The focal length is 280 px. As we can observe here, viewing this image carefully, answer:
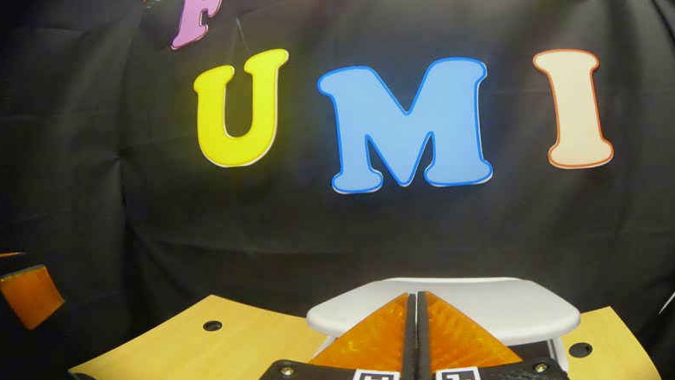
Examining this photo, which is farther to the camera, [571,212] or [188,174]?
[188,174]

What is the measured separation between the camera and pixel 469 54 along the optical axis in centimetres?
43.7

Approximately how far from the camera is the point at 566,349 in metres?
0.320

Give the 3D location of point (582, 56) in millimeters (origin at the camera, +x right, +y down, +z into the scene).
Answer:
(497, -337, 338)

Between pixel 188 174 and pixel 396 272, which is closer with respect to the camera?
pixel 396 272

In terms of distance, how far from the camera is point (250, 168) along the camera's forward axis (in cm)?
63.9

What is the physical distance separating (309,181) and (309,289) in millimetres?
306

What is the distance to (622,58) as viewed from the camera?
0.941ft

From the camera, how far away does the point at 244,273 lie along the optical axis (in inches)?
28.18

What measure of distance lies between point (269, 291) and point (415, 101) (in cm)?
64.9

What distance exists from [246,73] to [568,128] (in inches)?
29.70

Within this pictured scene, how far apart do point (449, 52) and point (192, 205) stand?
31.52 inches

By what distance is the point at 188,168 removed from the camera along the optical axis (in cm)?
71.0

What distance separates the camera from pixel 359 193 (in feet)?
1.839

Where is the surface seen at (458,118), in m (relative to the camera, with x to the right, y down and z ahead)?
(0.225, -0.157, 0.466)

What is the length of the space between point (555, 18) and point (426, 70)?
1.174 feet

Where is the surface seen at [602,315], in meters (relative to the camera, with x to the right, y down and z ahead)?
(0.599, 0.377, 0.357)

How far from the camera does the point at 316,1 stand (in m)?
0.526

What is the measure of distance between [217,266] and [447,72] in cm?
83.4

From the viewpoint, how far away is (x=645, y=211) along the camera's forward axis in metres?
0.321
